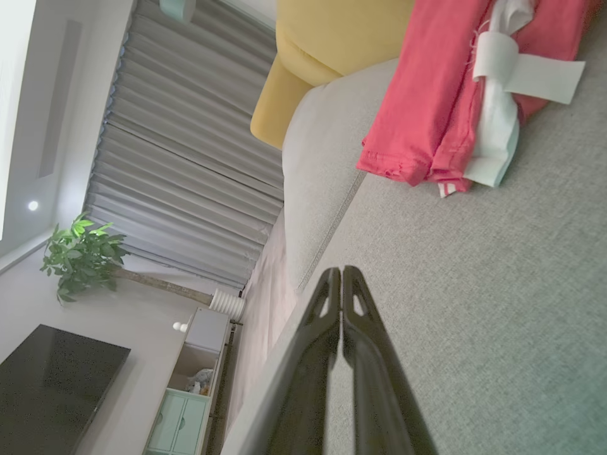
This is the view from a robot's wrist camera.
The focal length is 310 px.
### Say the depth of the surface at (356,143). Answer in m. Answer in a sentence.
That's 0.60 m.

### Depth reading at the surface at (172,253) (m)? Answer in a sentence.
It's 4.09 m away.

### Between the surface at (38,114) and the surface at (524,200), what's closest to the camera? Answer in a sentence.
That would be the surface at (524,200).

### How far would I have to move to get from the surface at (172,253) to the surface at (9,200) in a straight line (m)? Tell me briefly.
Approximately 1.58 m.

